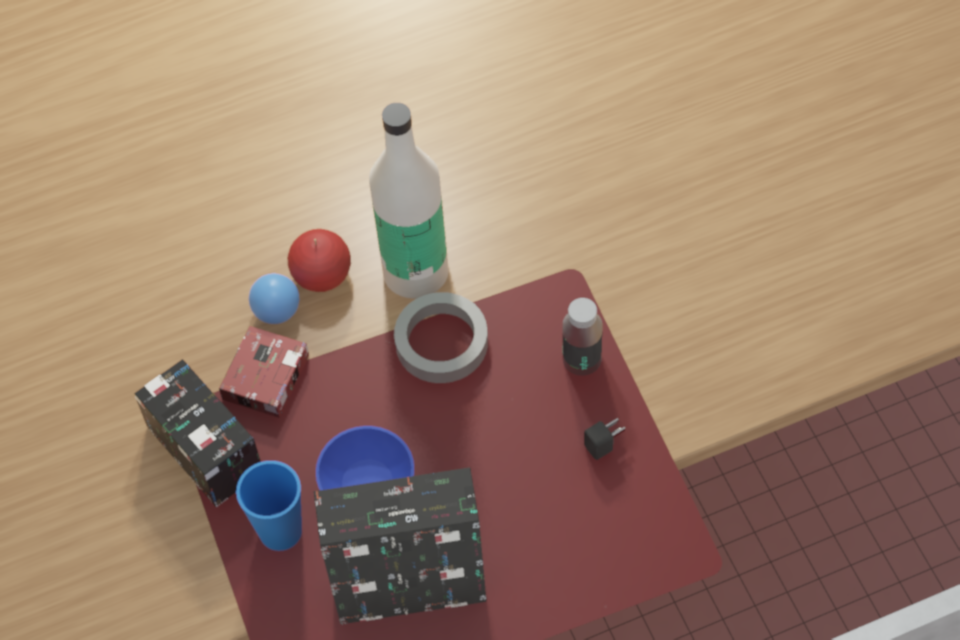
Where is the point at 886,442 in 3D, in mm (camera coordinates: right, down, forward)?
(593, 179, 2930)

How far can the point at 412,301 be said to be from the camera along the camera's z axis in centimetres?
225.8

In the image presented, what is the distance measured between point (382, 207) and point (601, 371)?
31.0 cm

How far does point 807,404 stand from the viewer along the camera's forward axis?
2.20 m

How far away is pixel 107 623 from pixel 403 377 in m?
0.42

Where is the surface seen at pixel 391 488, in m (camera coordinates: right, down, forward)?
(-0.086, 0.163, 1.943)

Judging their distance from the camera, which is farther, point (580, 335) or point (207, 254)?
point (207, 254)

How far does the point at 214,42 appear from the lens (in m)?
2.49

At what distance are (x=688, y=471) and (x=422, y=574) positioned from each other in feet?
3.21

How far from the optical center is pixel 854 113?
94.32 inches

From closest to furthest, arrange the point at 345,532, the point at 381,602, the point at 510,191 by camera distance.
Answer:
the point at 345,532
the point at 381,602
the point at 510,191

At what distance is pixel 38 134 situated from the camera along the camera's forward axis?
242.6cm

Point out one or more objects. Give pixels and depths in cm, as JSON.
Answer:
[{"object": "bowl", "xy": [363, 458], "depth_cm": 218.1}]

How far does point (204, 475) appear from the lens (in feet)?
6.88

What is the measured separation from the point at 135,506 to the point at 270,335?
0.24 meters

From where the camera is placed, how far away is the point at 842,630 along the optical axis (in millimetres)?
2786

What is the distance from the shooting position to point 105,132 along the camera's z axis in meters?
2.42

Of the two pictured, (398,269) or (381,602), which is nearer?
(381,602)
